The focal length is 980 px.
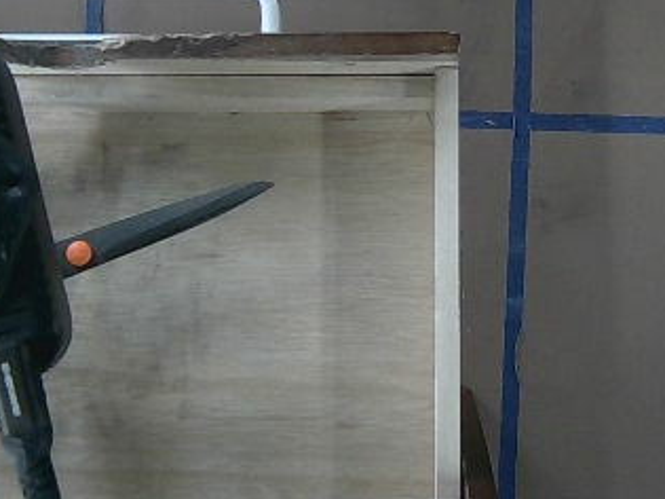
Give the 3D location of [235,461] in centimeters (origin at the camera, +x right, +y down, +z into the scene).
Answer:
(-4.2, 9.4, 45.4)

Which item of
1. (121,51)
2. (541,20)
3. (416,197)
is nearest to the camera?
(121,51)

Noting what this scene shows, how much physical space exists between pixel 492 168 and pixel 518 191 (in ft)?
0.065

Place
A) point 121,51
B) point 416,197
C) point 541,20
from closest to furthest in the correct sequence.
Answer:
point 121,51 → point 416,197 → point 541,20

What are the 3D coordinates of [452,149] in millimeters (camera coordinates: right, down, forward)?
(51, -42, 411)

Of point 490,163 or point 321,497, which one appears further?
point 490,163

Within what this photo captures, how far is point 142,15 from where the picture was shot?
0.561 m

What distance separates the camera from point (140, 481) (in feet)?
1.506

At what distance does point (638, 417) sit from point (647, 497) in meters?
0.046

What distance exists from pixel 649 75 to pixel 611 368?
17.0cm

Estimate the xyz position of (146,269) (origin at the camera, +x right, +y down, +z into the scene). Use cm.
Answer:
(-8.3, 0.8, 45.6)

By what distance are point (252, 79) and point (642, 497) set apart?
1.100ft

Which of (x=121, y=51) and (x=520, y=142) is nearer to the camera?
(x=121, y=51)

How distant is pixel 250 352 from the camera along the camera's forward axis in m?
0.452

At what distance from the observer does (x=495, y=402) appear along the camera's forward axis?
0.561m

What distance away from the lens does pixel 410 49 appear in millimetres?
380

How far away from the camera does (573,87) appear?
0.540m

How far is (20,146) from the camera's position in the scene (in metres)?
0.265

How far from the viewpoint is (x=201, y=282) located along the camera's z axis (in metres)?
0.453

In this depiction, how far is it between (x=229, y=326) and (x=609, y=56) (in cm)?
26.2

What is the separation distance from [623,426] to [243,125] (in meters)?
0.282

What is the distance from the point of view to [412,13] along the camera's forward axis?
54.6 cm

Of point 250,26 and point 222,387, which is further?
point 250,26
